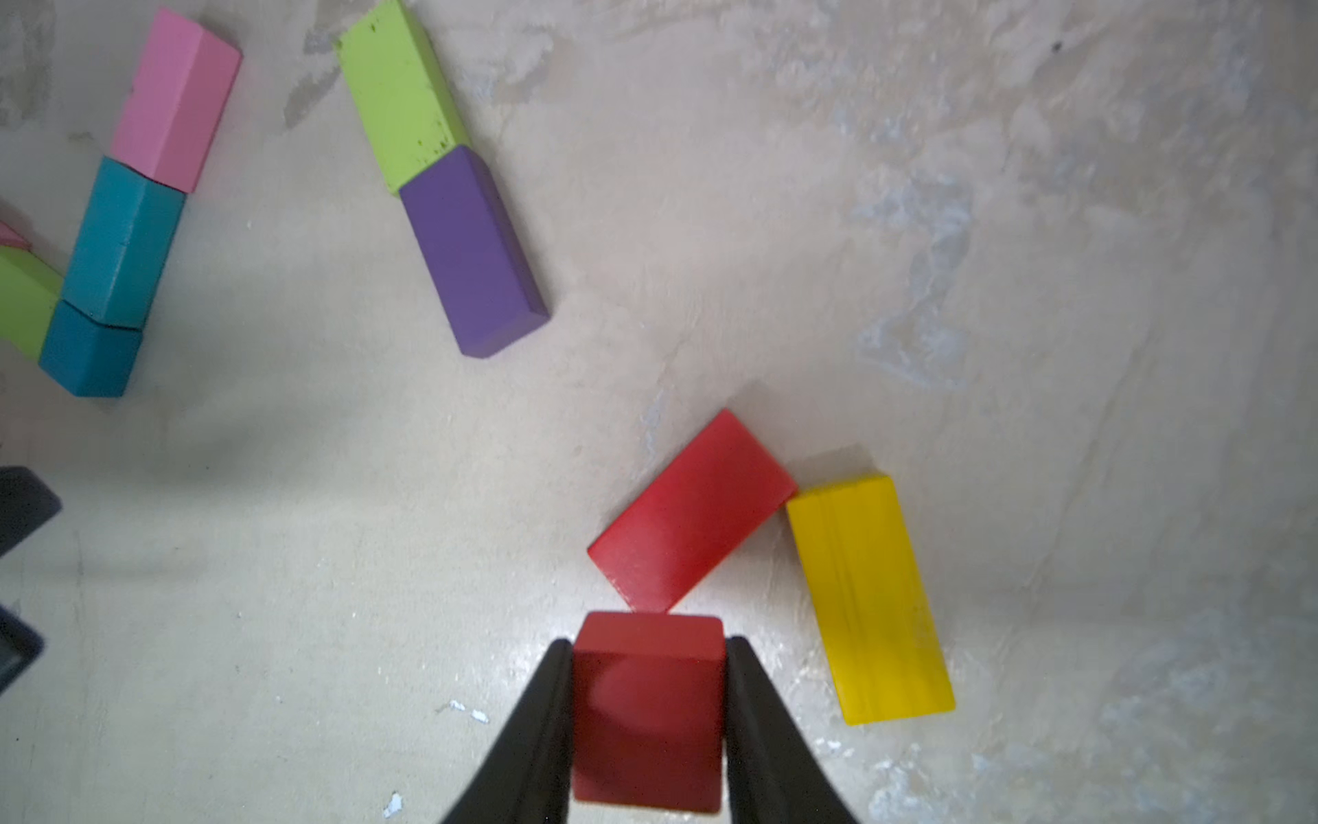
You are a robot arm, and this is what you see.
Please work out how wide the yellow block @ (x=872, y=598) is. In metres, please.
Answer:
Close to 0.029 metres.
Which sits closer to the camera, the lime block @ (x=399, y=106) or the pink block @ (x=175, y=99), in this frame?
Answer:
The lime block is closest.
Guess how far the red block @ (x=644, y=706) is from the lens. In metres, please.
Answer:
The depth is 0.085 metres.
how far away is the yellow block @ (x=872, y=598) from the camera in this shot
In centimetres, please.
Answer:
Estimated at 12.7 centimetres.
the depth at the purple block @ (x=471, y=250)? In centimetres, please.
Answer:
Estimated at 15.5 centimetres.
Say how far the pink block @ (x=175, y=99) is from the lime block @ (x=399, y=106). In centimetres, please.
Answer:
They're about 10.9 centimetres apart.
